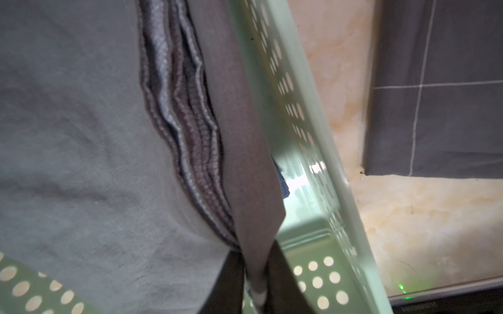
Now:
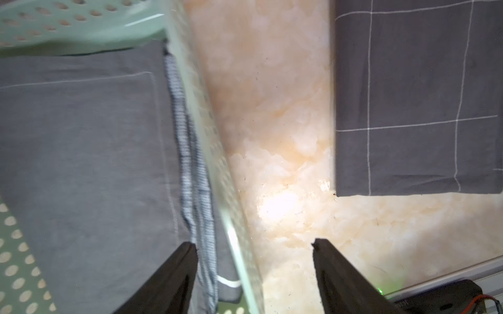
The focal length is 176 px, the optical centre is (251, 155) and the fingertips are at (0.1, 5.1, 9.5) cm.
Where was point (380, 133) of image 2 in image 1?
[438, 92]
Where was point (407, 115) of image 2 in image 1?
[482, 67]
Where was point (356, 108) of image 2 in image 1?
[408, 55]
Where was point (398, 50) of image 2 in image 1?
out of view
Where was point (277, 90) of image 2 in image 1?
[299, 31]
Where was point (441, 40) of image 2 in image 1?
out of view
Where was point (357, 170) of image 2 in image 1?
[398, 142]
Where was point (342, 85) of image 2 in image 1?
[391, 22]
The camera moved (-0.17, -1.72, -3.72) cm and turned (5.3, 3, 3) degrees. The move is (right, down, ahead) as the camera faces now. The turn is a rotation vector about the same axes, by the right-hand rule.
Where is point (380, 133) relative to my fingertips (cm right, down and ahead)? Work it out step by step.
Match in image 1: (438, 92)
Lens distortion: small
Without the rotation = (438, 92) rotated by (-5.3, -3, -3) degrees = (412, 104)
Disparity in x = 412 - 380 = 32 px
Pixels from centre = 412 - 251 = 161 px
Depth = (focal length · move right - pixels from centre · move ahead) / disparity = (176 · (-0.17) - 161 · (-3.72)) / 32 = (-29.92 - (-598.92)) / 32 = 569 / 32 = 17.8 cm
Right of the camera = (x - centre x) · depth / focal length = (380 - 251) · 17.8 / 176 = 13.0 cm
Down from the camera = (y - centre y) · depth / focal length = (133 - 155) · 17.8 / 176 = -2.2 cm
From the fingertips = (right, down, depth) - fingertips = (13.0, -2.2, 17.8) - (0.1, 5.1, 9.5) = (12.9, -7.3, 8.3) cm
Between the fingers? no
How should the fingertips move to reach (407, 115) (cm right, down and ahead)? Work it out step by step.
Match in image 1: (482, 67)
Lens distortion: small
Without the rotation = (482, 67) rotated by (-5.3, -3, -3) degrees = (446, 81)
Disparity in x = 446 - 407 = 39 px
Pixels from centre = 446 - 251 = 195 px
Depth = (focal length · move right - pixels from centre · move ahead) / disparity = (176 · (-0.17) - 195 · (-3.72)) / 39 = (-29.92 - (-725.4)) / 39 = 695.48 / 39 = 17.8 cm
Right of the camera ≈ 15.9 cm
Down from the camera ≈ -3.8 cm
From the fingertips = (right, down, depth) - fingertips = (15.9, -3.8, 17.8) - (0.1, 5.1, 9.5) = (15.8, -8.9, 8.3) cm
Between the fingers? no
